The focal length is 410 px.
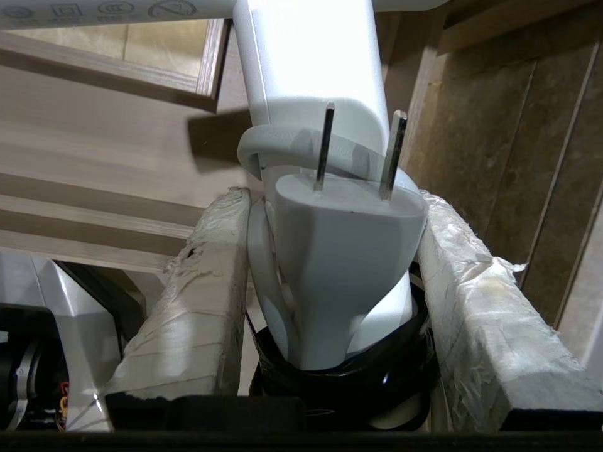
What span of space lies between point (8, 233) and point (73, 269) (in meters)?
0.246

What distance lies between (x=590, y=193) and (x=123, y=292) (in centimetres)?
76.1

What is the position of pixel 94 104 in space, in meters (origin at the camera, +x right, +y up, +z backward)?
(-0.289, 0.170, -0.564)

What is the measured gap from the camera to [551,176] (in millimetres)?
436

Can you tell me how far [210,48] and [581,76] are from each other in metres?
0.399

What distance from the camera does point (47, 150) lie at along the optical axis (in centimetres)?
56.7

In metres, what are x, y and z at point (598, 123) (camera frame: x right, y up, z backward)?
(0.289, 0.099, -0.392)

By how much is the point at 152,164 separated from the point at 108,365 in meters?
0.354

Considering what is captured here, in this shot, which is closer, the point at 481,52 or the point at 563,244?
the point at 563,244

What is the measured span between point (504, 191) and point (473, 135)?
0.369ft

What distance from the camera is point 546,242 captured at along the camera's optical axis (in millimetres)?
431

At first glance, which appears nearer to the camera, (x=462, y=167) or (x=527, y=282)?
(x=527, y=282)

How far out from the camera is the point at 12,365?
687 mm

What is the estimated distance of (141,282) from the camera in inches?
33.08

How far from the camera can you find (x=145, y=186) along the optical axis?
60.2 cm

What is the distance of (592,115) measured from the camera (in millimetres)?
399

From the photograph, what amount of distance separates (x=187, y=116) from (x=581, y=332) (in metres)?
0.551

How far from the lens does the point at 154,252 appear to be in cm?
44.9

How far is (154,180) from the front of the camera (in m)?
0.602

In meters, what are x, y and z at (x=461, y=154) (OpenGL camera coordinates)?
(0.238, 0.106, -0.601)

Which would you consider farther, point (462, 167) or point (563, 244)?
point (462, 167)
